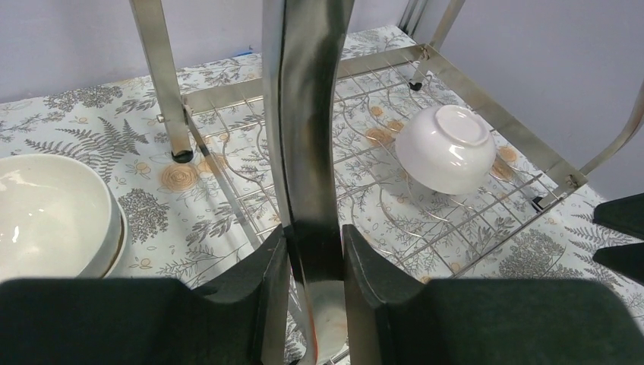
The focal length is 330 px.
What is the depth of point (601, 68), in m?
0.47
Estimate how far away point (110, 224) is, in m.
0.22
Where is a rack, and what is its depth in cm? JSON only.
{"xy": [396, 81], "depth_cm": 54.3}
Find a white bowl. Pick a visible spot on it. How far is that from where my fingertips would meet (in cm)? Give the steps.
Where the fingertips would meet: pixel (318, 227), depth ≈ 14.9 cm
White bowl: pixel (446, 150), depth ≈ 32.7 cm
Forward = object depth - fingertip depth = 32.7 - 14.9 = 17.8 cm
Right of the fingertips ≈ 12.5 cm
Down from the fingertips ≈ -5.5 cm
Total distance = √(forward² + right² + down²) = √(17.8² + 12.5² + (-5.5)²) = 22.4 cm
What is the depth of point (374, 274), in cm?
8.5
